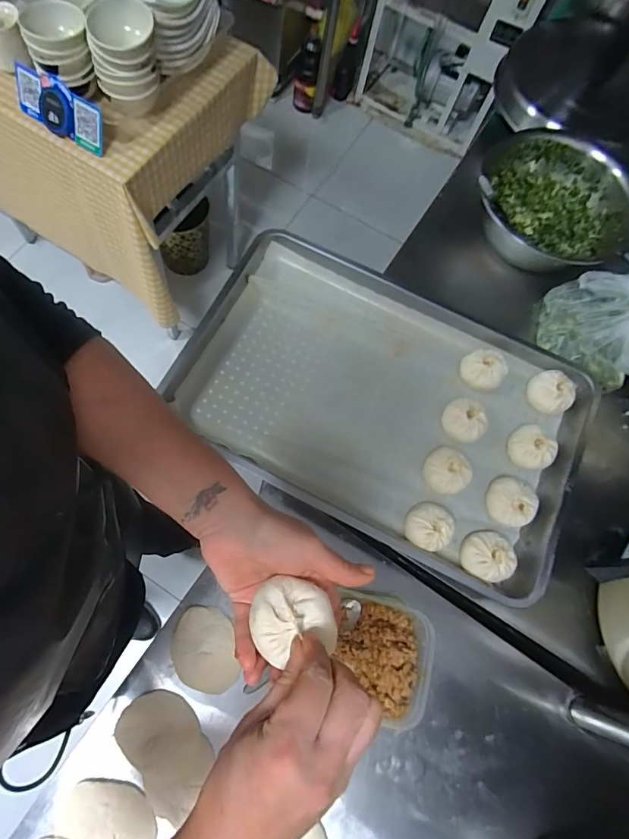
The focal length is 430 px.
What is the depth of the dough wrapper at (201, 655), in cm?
56.2
